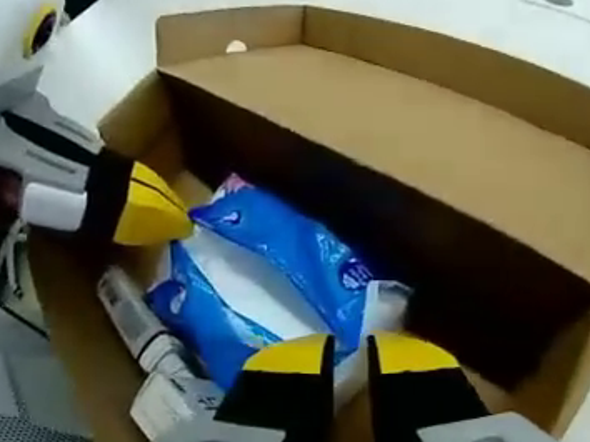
farther item, the spot at 219,306 vs the spot at 100,82 - the spot at 100,82
camera range to the spot at 585,0 - 25.0cm
the small tube seen at 130,321 compared to the spot at 347,150, nearer - the spot at 347,150
the spot at 129,399 depth from viewpoint - 14.9cm
the spot at 134,79 range from camera - 45.5cm
the spot at 260,172 observed depth - 20.4cm
